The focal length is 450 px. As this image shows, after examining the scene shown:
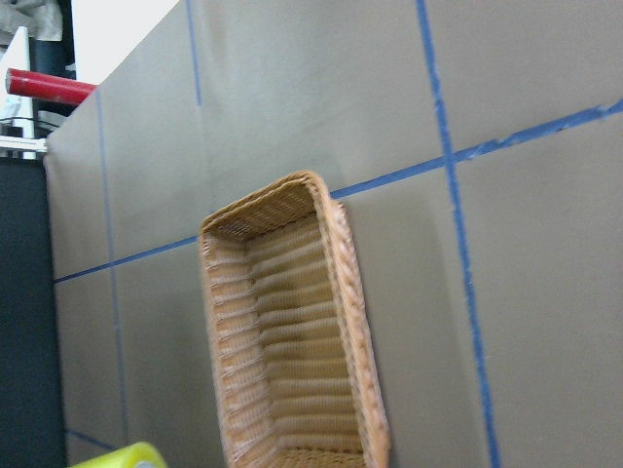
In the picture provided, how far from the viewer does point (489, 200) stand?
39.9 cm

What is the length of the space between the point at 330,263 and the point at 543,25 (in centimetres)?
27.2

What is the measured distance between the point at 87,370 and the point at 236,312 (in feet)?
2.290

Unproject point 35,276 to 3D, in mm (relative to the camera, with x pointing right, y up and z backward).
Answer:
(-766, -121, -1241)

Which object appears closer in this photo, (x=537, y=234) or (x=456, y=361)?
(x=537, y=234)

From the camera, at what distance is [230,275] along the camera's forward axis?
61.8 cm

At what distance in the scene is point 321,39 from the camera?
0.534 m

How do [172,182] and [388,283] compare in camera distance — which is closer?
[388,283]

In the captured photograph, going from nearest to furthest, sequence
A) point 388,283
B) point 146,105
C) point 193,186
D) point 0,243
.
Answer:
1. point 388,283
2. point 193,186
3. point 146,105
4. point 0,243

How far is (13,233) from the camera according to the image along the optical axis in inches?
48.14

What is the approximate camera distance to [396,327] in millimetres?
468

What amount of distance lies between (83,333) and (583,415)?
109.8cm

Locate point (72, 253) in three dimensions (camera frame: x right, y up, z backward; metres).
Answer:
(-0.618, -0.055, -1.158)

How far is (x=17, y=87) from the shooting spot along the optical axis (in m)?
1.115

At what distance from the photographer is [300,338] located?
0.564 metres

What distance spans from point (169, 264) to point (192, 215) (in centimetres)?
11.6

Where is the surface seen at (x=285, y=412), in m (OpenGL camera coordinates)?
(-0.035, -0.233, -0.582)

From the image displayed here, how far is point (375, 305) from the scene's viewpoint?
48.8 centimetres

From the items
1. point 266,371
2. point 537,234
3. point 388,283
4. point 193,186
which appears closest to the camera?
point 537,234

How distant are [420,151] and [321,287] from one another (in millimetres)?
195

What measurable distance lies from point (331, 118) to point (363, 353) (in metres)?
0.267

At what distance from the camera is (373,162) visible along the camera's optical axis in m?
0.486
